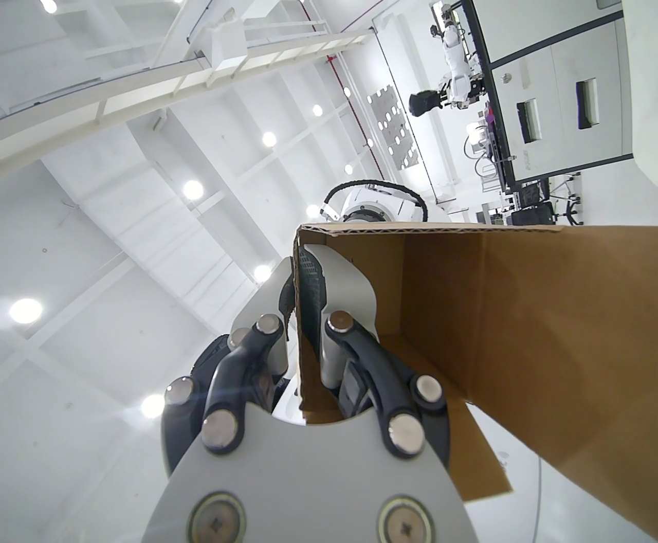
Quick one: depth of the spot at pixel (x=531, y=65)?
Maybe 0.573 metres.
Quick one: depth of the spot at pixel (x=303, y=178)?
Maybe 5.866 metres.
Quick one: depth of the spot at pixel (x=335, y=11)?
Maybe 5.843 metres.
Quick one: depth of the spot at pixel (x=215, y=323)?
Maybe 4.486 metres.
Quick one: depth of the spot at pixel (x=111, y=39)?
Maybe 3.817 metres.
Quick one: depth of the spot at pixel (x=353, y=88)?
Maybe 6.449 metres.
